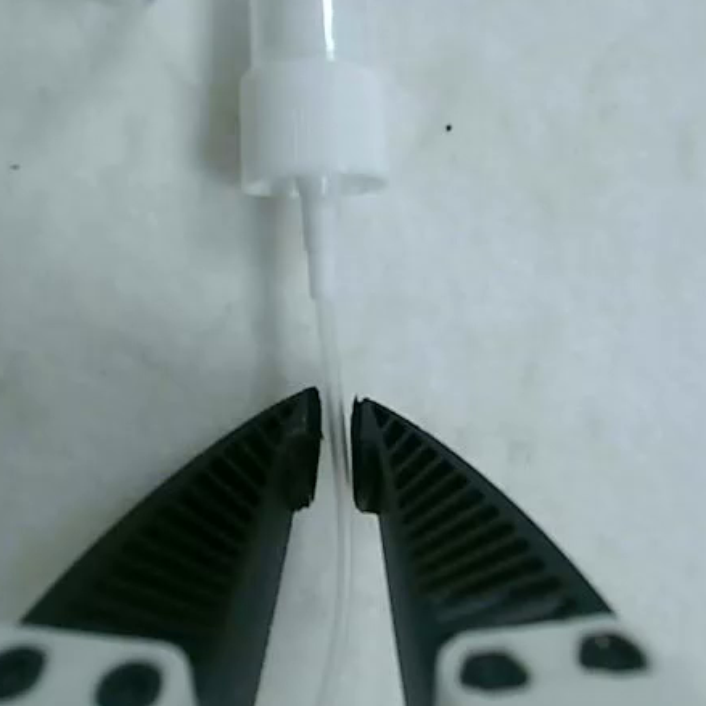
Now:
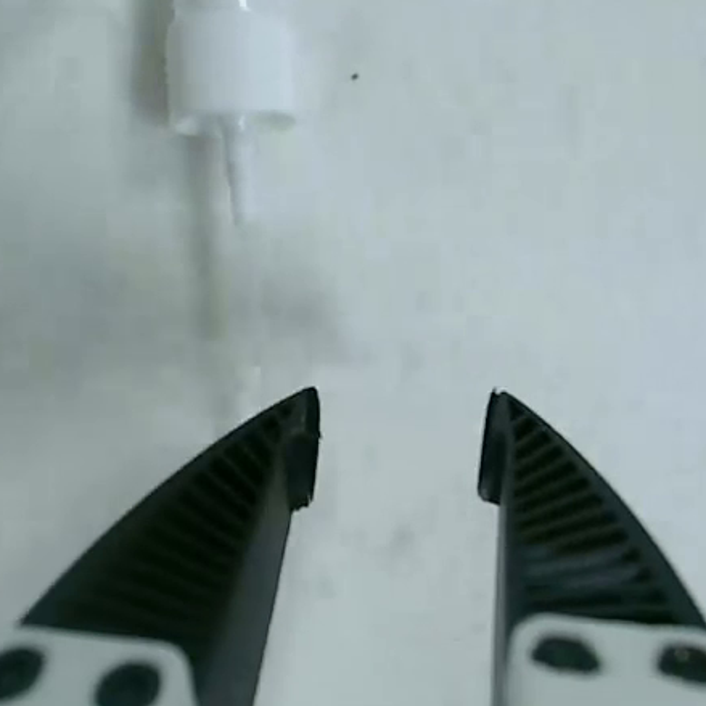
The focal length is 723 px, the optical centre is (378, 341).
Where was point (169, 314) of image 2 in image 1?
[239, 391]
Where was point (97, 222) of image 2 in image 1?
[162, 293]
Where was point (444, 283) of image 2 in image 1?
[538, 349]
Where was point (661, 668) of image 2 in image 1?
on the gripper
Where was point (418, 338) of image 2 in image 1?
[511, 411]
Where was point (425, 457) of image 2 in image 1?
hidden
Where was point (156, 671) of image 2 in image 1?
on the gripper
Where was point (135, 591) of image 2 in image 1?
on the gripper
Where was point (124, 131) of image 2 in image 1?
[192, 193]
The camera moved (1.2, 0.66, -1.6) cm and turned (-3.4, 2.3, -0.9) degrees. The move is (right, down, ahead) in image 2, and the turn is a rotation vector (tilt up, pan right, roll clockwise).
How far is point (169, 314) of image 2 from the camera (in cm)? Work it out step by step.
Same point in image 1: (239, 391)
Lens distortion: small
Without the rotation = (239, 391) rotated by (3.4, -2.3, 0.9) degrees = (209, 346)
Disparity in x = 209 − 169 = 40 px
Pixels from centre = 209 − 378 = -169 px
Depth = (focal length × move right − pixels from centre × move ahead) / disparity = (723 × 1.2 − (-169) × (-1.6)) / 40 = (867.6 − 270.4) / 40 = 597.2 / 40 = 14.9 cm
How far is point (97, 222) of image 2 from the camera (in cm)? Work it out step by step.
Same point in image 1: (162, 293)
Lens distortion: small
Without the rotation = (162, 293) rotated by (3.4, -2.3, 0.9) degrees = (130, 245)
Disparity in x = 130 − 97 = 33 px
Pixels from centre = 130 − 378 = -248 px
Depth = (focal length × move right − pixels from centre × move ahead) / disparity = (723 × 1.2 − (-248) × (-1.6)) / 33 = (867.6 − 396.8) / 33 = 470.8 / 33 = 14.3 cm
